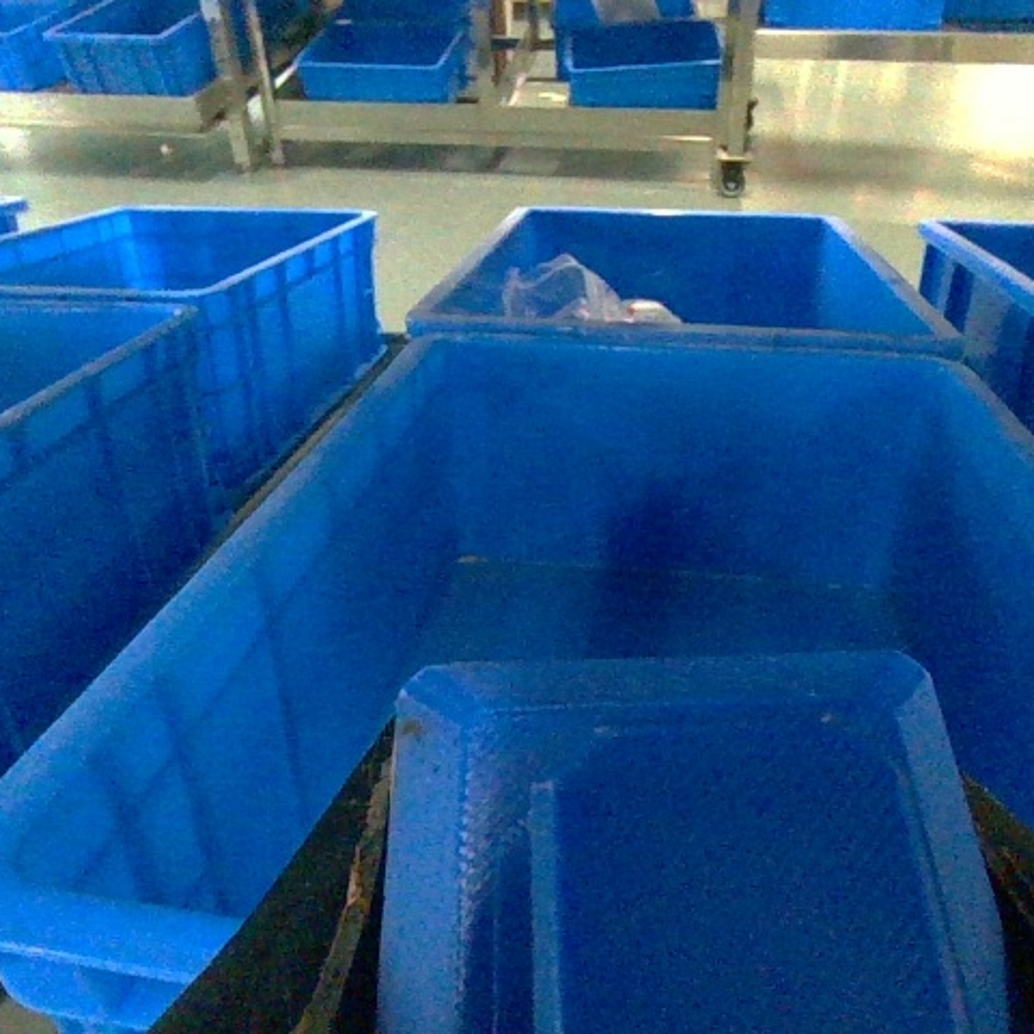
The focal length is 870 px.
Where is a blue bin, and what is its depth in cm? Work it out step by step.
Pixel: (724, 841)
Endpoints: (388, 843), (976, 843)
Span in pixels = 976 - 388 = 588 px
True span ≈ 4.6 cm
Depth = focal length × true span / span in pixels = 870 × 4.6 / 588 = 6.8 cm
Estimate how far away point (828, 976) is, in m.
0.060
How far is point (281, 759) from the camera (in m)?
0.330
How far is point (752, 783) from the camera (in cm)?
6.7
